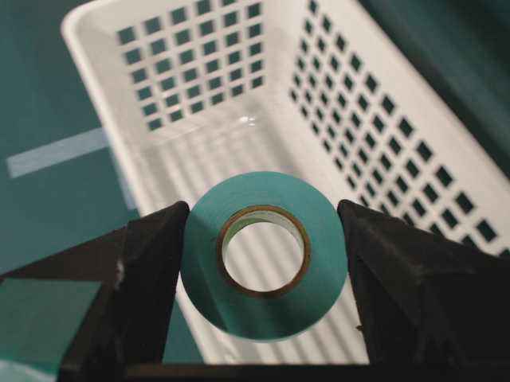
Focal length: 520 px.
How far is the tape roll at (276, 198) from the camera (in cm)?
14.4
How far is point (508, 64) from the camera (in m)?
0.337
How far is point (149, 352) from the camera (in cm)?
11.9
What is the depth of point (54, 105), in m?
0.388
